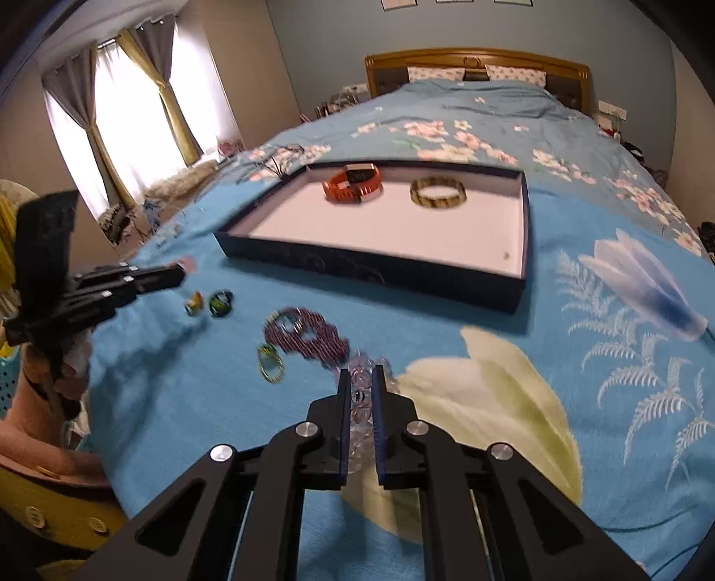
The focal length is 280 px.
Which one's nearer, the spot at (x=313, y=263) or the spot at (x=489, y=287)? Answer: the spot at (x=489, y=287)
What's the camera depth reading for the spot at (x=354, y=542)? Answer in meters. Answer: about 0.094 m
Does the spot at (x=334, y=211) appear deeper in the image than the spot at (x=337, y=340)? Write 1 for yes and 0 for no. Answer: 1
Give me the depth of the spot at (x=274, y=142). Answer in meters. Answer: about 1.095 m
